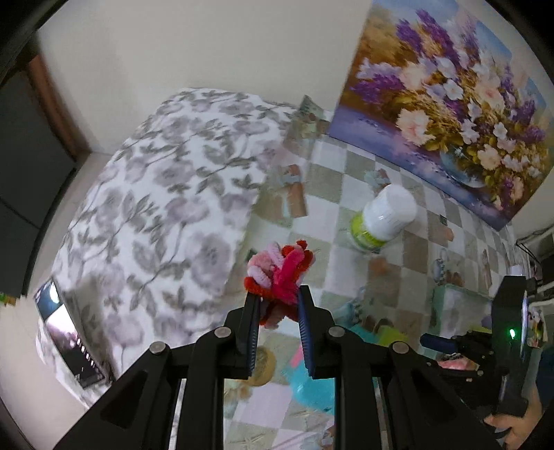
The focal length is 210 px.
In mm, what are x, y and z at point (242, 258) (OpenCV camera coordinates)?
(-41, 26, 256)

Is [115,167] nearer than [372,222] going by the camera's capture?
No

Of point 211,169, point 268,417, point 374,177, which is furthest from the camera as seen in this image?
point 374,177

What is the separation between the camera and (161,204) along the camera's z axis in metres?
0.283

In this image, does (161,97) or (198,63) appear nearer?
(198,63)

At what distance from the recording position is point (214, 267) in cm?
26.1

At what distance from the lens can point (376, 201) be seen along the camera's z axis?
0.734 feet

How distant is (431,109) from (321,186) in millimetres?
265

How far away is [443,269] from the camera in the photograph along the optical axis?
0.295 metres

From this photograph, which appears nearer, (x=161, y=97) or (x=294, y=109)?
(x=294, y=109)

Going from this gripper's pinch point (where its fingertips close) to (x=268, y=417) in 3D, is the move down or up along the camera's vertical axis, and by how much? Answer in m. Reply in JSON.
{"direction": "down", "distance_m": 0.190}

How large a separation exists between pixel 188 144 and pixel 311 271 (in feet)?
0.978

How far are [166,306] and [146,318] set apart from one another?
1.37 inches

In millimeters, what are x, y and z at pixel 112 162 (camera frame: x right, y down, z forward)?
(-319, -147, 303)

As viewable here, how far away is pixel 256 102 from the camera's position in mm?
393

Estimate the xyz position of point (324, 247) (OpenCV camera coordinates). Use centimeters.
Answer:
(6.7, 1.3, 28.7)

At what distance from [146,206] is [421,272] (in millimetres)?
453

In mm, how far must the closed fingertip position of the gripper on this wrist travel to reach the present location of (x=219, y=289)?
142

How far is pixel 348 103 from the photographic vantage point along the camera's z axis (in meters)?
0.306

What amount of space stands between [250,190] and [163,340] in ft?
0.796

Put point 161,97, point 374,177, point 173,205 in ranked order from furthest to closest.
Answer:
point 161,97, point 374,177, point 173,205

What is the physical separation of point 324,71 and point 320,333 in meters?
0.456

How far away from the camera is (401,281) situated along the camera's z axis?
0.281 meters

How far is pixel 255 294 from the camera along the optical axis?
102 mm

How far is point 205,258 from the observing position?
26.3cm

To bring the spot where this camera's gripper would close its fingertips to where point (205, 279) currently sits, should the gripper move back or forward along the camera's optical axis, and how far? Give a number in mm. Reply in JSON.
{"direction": "forward", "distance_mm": 122}

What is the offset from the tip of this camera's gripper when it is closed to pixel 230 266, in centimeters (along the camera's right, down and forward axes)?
(-5.7, 0.2, 13.3)
